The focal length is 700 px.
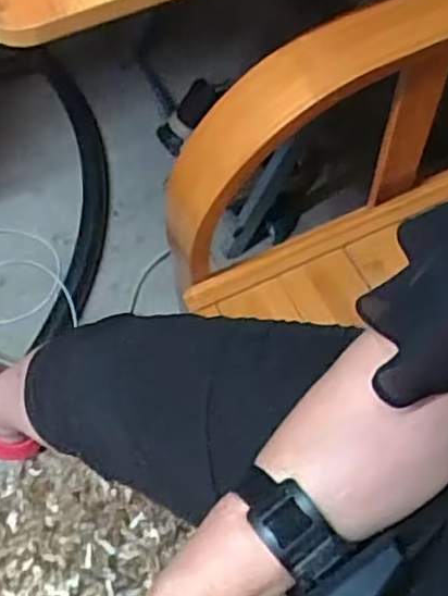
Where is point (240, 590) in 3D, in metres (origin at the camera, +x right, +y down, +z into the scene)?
(0.009, 0.163, 0.413)

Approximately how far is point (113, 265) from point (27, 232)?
16.4cm

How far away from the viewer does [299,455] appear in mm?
434

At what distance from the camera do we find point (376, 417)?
432 mm

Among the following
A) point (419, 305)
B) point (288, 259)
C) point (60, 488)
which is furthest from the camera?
point (60, 488)

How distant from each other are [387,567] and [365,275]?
34.7 centimetres

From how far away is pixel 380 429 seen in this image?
1.413 feet

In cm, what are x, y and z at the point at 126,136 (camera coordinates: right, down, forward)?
(-16.2, -27.0, 114.9)

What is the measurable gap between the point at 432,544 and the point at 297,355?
0.158 meters

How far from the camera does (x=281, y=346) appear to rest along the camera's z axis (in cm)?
54.4

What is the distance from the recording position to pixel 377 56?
538 millimetres

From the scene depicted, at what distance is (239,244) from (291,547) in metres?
0.699

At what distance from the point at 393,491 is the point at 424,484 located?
2.0 centimetres

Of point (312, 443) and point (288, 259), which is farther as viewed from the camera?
point (288, 259)

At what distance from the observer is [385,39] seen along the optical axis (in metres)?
0.543

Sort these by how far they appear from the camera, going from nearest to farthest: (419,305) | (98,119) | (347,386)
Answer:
(419,305) → (347,386) → (98,119)

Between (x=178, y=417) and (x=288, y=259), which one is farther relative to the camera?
(x=288, y=259)

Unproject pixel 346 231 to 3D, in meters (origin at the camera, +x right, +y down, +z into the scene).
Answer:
(0.121, -0.067, 0.702)

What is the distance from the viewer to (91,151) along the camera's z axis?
3.673ft

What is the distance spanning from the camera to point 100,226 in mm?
1146

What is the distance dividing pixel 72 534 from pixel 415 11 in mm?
733

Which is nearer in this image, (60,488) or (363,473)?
(363,473)

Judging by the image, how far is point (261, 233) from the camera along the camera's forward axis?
109.3 cm
